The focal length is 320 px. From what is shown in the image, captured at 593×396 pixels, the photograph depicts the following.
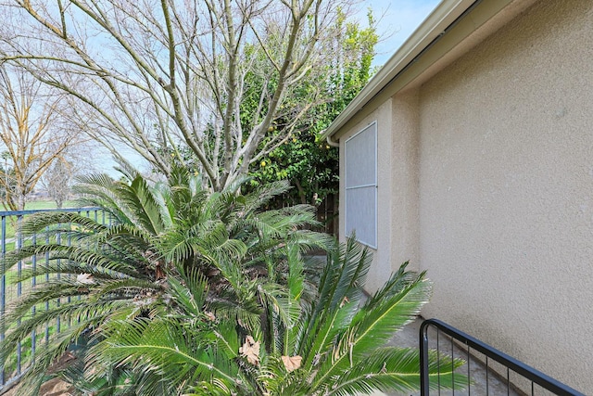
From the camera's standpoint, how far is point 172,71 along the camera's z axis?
13.9 feet

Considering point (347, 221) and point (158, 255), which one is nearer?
point (158, 255)

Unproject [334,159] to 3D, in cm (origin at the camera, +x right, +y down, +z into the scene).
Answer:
(114, -112, 957)

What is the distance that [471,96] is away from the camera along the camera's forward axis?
3.62m

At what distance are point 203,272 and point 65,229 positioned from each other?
1630 mm

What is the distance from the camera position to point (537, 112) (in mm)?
2754

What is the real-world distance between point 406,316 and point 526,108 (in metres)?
2.11

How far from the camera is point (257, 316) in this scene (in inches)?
120

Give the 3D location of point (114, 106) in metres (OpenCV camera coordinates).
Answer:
(-4.13, -2.08, 7.36)

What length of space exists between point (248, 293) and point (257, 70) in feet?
20.1

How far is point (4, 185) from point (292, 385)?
7.84 metres

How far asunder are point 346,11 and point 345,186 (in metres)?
3.46

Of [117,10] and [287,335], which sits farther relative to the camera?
[117,10]

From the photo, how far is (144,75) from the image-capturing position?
6.21 m

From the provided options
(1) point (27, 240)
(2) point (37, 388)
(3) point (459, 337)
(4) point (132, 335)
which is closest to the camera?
(3) point (459, 337)

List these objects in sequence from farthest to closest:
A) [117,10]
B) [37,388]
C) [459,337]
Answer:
[117,10] → [37,388] → [459,337]

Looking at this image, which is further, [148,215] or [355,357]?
[148,215]

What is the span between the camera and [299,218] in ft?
14.5

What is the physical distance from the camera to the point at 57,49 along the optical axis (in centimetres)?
540

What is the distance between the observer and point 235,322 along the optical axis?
10.2 feet

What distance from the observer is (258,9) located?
4.59 m

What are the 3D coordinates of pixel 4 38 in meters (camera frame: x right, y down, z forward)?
(-4.34, -2.36, 4.80)

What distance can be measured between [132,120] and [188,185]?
318cm
